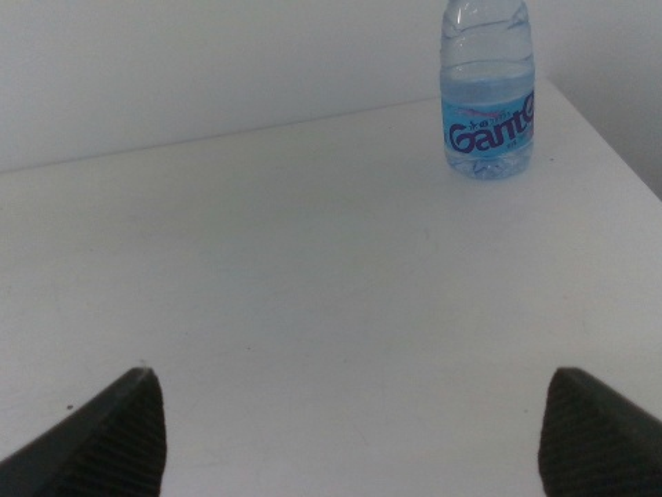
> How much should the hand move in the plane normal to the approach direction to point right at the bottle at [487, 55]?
104 millimeters right, 46 millimeters up.
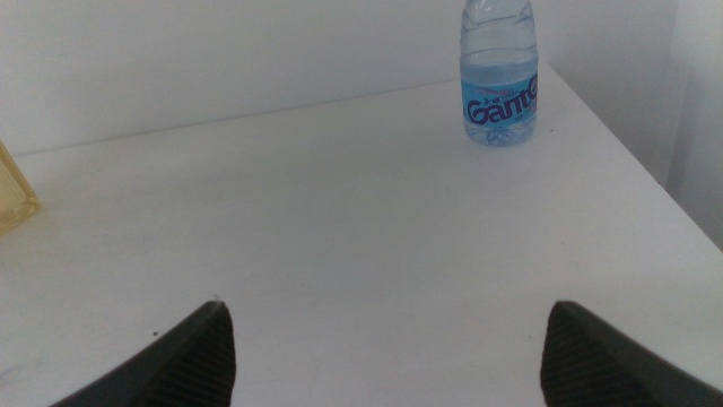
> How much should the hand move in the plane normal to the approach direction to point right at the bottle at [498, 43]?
103 millimeters right, 48 millimeters up.
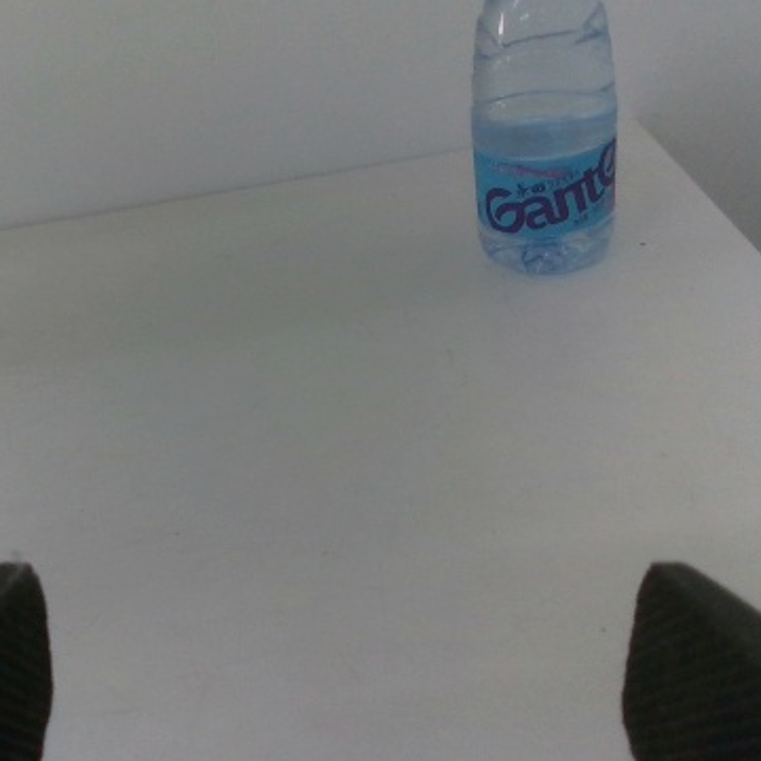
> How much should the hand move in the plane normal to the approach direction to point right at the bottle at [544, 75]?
103 millimeters right, 50 millimeters up.
